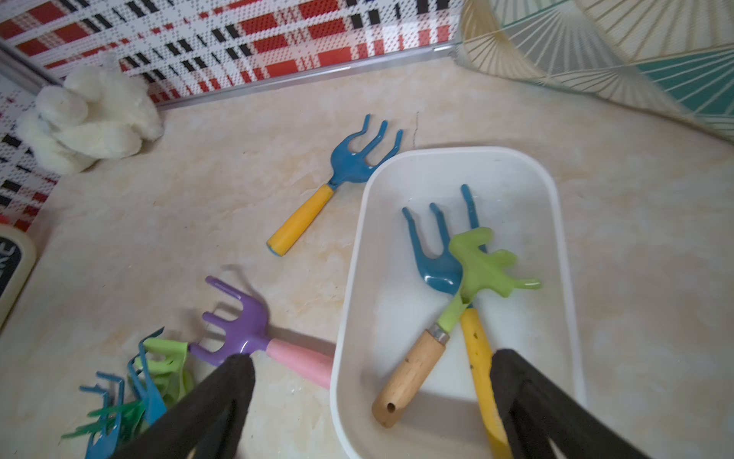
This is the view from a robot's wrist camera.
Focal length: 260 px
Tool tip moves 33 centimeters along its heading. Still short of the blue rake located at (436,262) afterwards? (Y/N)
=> N
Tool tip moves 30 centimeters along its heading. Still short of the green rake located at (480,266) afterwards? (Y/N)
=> N
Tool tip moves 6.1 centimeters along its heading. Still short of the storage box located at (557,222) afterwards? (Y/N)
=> Y
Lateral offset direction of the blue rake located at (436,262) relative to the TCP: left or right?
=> Right
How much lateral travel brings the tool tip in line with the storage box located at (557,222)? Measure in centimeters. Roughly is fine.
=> Right by 14 centimeters
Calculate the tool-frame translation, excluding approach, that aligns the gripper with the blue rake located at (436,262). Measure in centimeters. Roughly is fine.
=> Right by 7 centimeters, then down by 6 centimeters
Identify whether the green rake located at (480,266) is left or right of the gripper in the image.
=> Right
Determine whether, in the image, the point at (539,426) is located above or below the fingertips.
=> Below
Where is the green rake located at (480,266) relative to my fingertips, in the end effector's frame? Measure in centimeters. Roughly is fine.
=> Right by 10 centimeters, then down by 4 centimeters, then forward by 13 centimeters
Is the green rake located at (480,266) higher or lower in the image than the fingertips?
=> Higher
